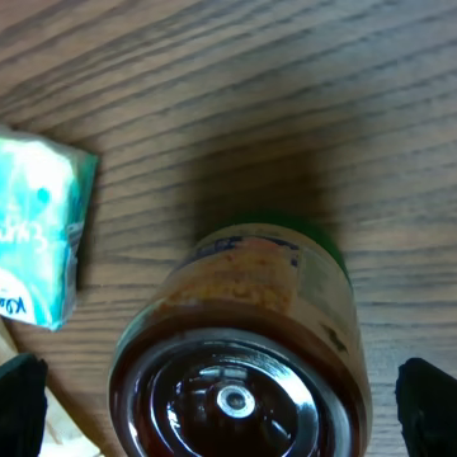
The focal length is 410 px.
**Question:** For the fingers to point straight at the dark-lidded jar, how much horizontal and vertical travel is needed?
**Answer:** right: 0.1 inches; up: 0.1 inches

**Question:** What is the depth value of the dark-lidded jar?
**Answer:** roughly 3.6 inches

